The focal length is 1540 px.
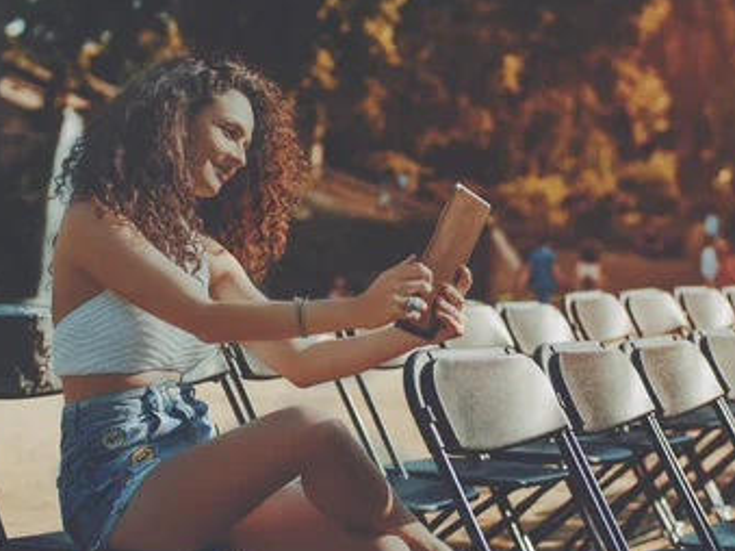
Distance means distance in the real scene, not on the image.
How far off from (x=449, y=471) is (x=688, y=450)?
1.81 m

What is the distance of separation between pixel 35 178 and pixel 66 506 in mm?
24719

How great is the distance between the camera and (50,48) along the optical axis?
23232 mm

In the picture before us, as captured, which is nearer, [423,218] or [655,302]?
[655,302]

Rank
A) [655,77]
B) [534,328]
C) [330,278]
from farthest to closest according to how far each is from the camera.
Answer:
1. [655,77]
2. [330,278]
3. [534,328]

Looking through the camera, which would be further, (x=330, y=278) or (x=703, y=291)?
(x=330, y=278)

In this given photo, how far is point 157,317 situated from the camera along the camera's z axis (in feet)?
10.9

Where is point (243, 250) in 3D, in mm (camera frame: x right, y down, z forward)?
(-304, -61, 3815)

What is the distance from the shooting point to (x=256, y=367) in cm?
481

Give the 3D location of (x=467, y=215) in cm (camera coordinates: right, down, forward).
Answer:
(19, -11, 291)

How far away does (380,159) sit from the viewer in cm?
3151

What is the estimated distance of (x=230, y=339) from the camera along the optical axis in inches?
127

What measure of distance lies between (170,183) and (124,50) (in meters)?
16.8

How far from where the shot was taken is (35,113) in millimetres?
27759

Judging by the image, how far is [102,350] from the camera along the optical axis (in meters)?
3.30

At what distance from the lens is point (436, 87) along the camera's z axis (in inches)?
1058

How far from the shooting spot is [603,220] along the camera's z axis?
117 feet

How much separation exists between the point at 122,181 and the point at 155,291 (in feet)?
0.97

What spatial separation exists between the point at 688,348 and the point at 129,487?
1828mm

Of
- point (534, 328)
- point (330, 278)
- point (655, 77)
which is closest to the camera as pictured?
point (534, 328)

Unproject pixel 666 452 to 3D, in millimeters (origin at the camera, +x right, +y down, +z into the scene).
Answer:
(780, 461, 3998)

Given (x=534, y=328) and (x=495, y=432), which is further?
(x=534, y=328)

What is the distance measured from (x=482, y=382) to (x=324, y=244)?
2146 centimetres
